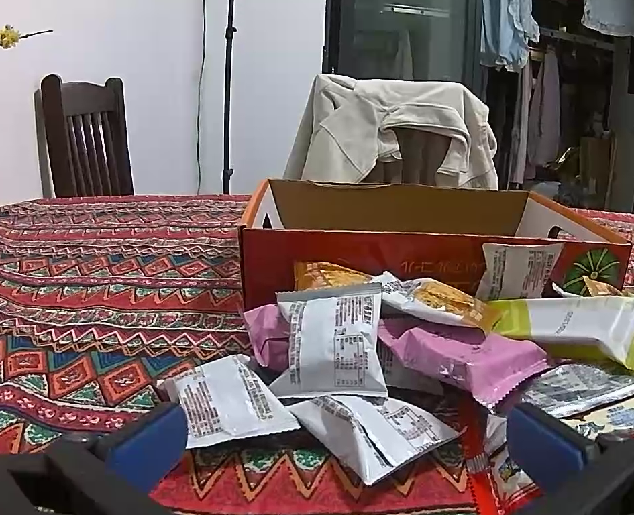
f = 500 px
(1) What's the range from the camera to the spot at (503, 137)?
Solution: Roughly 326.3 centimeters.
(2) Depth to the spot at (407, 51), please.
Solution: 211.3 centimeters from the camera.
(3) From the camera's point of view, is the spot at (461, 430) or the spot at (132, 350) farther away?
Solution: The spot at (132, 350) is more distant.
(4) i need the depth for the spot at (321, 425)
Solution: Roughly 23.7 centimeters from the viewpoint.
(5) Are the camera and the spot at (413, 359) separated by more than 60 centimeters?
Solution: no
